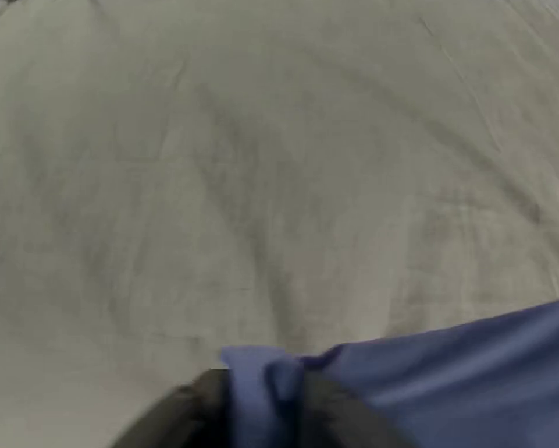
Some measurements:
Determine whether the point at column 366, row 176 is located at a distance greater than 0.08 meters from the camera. Yes
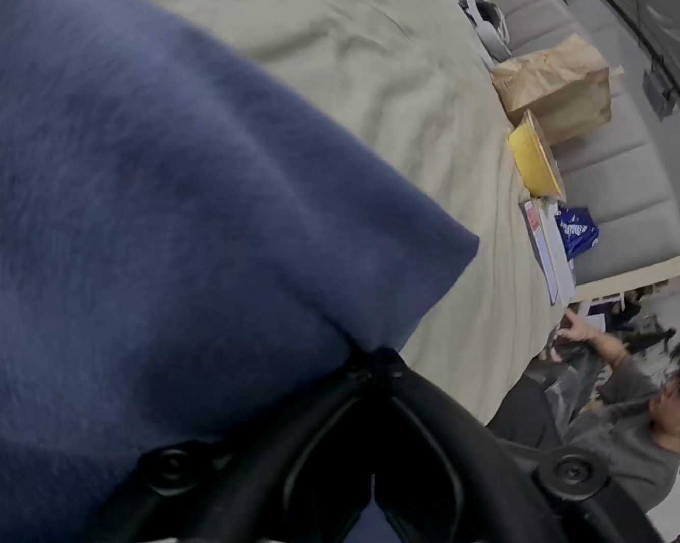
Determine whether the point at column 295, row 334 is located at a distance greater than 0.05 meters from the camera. Yes
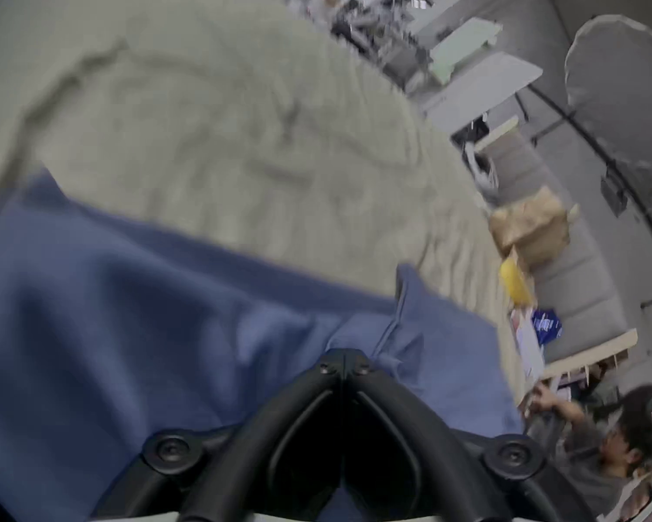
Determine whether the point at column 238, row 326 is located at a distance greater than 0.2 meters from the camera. No
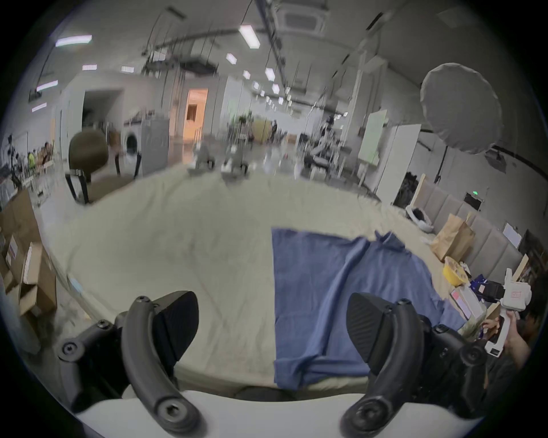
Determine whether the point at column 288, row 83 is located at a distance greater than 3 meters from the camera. Yes
